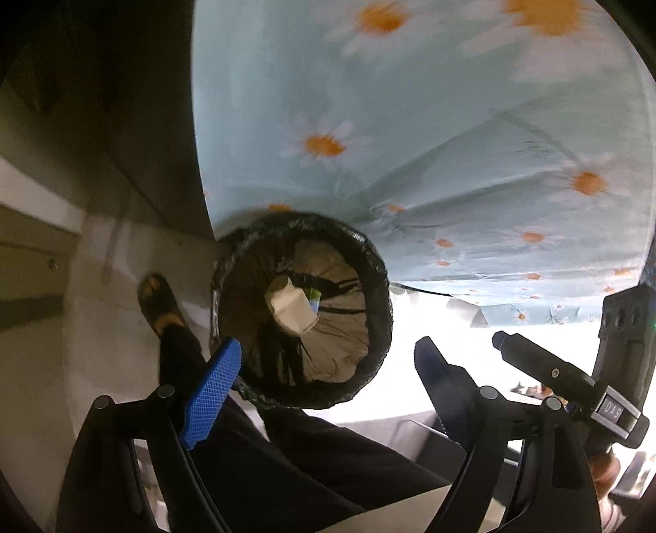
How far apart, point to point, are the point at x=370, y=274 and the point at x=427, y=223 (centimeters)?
I get 15.6 centimeters.

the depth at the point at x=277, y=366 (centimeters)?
The point at x=277, y=366 sits about 36.5 centimeters away.

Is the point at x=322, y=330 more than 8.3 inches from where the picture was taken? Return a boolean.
True

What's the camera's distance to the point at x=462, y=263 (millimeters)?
Around 296 millimeters.

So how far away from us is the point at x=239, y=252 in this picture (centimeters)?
Looks like 26.8 centimeters.

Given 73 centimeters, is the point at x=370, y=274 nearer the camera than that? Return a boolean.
True

